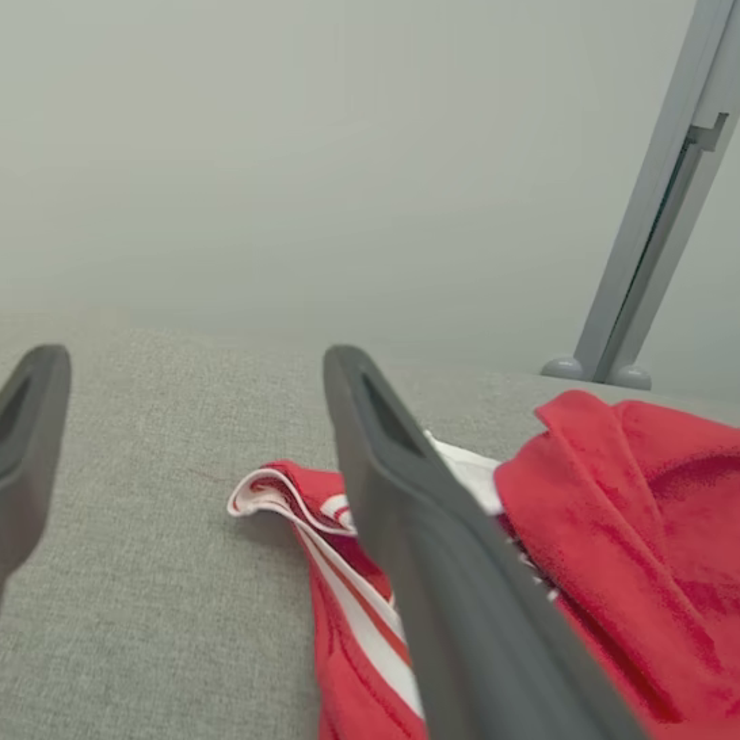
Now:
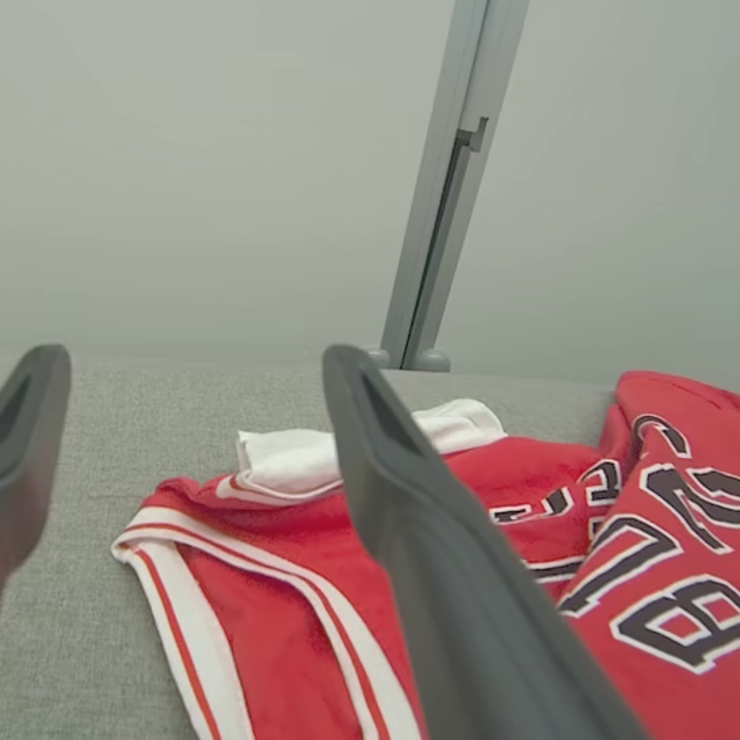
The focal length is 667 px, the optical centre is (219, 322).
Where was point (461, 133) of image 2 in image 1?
[693, 130]
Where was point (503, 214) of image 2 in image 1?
[731, 222]
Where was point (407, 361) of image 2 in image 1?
[604, 369]
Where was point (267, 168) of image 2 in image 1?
[467, 161]
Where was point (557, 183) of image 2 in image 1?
out of view
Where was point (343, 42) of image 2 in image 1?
[567, 28]
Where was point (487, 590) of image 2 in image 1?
on the gripper
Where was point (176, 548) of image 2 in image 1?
hidden
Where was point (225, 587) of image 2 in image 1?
hidden
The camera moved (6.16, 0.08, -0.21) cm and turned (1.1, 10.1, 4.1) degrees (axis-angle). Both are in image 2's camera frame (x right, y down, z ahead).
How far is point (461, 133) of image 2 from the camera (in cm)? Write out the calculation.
Match in image 1: (693, 130)
Lens distortion: too large to triangulate
Depth ≈ 67.0 cm
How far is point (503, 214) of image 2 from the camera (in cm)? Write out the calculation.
Match in image 1: (731, 222)
Lens distortion: too large to triangulate
Depth ≈ 69.6 cm
